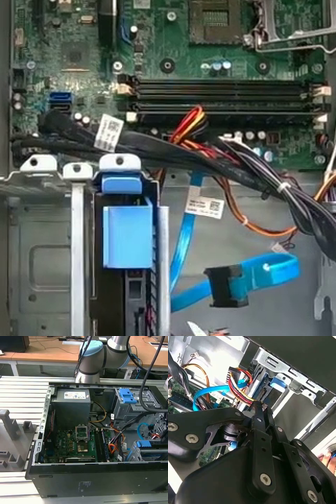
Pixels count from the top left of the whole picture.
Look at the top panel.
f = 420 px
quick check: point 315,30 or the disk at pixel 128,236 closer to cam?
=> The disk at pixel 128,236.
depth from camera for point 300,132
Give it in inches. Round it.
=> 14 in.
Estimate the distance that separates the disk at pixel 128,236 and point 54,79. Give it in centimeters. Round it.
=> 19 cm.
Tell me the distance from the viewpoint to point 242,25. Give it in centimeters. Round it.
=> 34 cm.
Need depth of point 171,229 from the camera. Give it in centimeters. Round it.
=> 33 cm.
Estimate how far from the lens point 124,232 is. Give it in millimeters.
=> 173 mm.
